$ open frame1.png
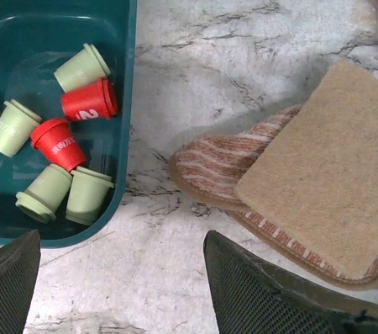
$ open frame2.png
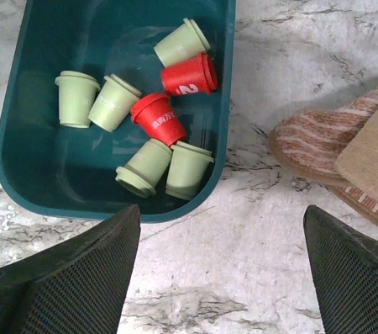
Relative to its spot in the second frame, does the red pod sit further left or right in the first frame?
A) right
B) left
B
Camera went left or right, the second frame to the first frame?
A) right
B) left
A
